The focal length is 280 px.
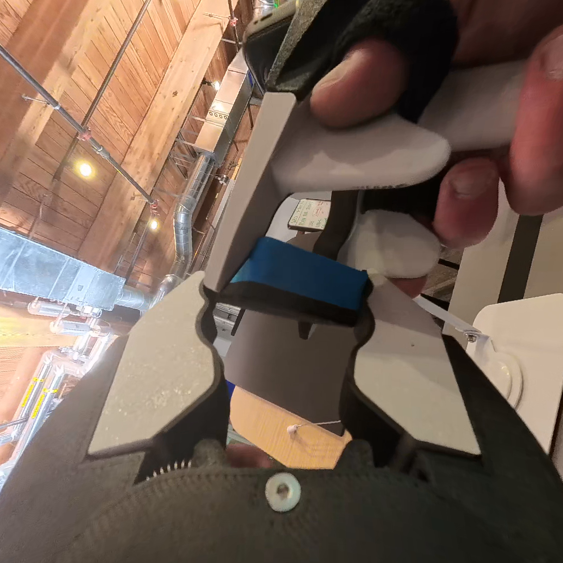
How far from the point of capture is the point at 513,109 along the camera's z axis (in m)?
0.096

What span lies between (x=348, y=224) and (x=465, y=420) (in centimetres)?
10.5

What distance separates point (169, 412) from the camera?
2.55 inches

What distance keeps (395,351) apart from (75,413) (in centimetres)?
8.3

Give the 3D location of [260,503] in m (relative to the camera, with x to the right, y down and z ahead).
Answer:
(-0.004, 0.037, 0.046)

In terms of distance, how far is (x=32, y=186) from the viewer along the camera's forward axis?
2.422 metres

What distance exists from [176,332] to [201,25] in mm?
4710

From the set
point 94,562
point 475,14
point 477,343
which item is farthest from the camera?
point 477,343

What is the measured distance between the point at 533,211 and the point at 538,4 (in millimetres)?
63

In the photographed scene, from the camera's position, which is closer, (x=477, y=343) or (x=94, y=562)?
(x=94, y=562)

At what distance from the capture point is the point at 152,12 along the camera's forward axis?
9.927 ft

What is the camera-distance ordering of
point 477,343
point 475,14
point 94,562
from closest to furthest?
point 94,562 < point 475,14 < point 477,343

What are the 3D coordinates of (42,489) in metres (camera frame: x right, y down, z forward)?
(-0.044, 0.039, 0.051)

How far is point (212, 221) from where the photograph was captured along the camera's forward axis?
180.44 inches

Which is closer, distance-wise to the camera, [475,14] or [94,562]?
[94,562]

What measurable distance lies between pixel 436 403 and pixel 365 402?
0.017 m

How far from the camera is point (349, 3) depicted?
0.095 metres

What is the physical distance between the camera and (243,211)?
8.6 centimetres

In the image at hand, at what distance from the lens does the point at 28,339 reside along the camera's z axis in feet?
7.021

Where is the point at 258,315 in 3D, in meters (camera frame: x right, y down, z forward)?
(-0.042, 0.064, 0.522)

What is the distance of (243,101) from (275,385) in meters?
4.227

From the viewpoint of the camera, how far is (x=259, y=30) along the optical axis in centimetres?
16.7
